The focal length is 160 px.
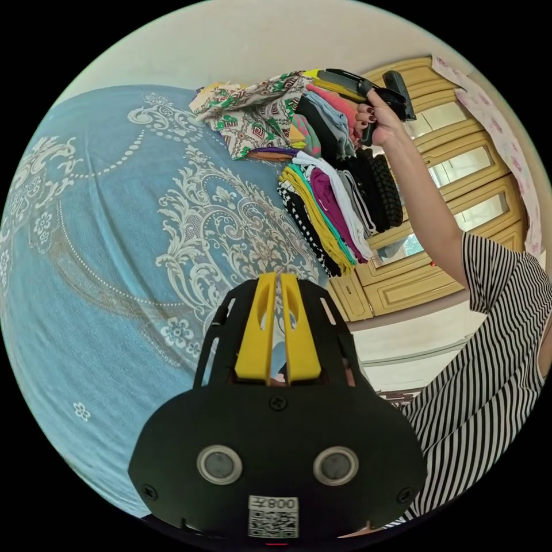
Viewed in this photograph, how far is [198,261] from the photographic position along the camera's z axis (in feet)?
0.95

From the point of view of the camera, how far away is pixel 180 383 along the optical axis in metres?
0.20

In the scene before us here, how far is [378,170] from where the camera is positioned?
0.74 m

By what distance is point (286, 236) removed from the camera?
53.9 centimetres

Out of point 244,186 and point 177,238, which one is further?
point 244,186

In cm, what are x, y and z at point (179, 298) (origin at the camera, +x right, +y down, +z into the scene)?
(-17.3, 3.1, 24.5)

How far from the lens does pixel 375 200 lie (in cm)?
84.2

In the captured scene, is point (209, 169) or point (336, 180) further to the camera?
point (336, 180)

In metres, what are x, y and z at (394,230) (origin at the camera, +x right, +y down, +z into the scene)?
(1.153, -0.500, 1.330)

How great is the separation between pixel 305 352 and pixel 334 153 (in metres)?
1.27

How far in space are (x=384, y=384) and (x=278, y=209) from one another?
11.661 feet

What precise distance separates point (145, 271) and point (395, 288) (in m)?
2.07

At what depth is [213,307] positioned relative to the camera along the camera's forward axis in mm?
284

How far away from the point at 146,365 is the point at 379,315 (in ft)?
7.73

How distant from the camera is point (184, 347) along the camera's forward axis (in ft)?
0.72

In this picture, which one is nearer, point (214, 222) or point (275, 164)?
point (214, 222)

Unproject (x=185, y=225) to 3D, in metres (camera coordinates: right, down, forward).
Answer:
(-0.194, -0.112, 0.288)

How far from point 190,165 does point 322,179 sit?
17.22 inches

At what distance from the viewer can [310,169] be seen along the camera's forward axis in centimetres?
51.7

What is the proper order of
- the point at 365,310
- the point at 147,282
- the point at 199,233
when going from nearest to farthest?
the point at 147,282 → the point at 199,233 → the point at 365,310

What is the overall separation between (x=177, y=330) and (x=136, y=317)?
7.1cm

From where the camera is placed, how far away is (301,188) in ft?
1.82

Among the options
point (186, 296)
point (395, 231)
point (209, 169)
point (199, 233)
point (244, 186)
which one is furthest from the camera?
point (395, 231)
